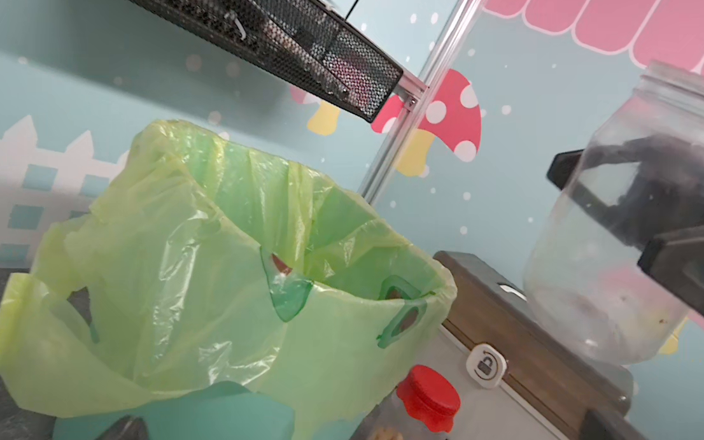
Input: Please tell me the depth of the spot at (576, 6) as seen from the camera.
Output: 77.3 cm
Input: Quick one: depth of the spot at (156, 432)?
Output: 24.3 cm
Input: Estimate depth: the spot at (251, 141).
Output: 69.7 cm
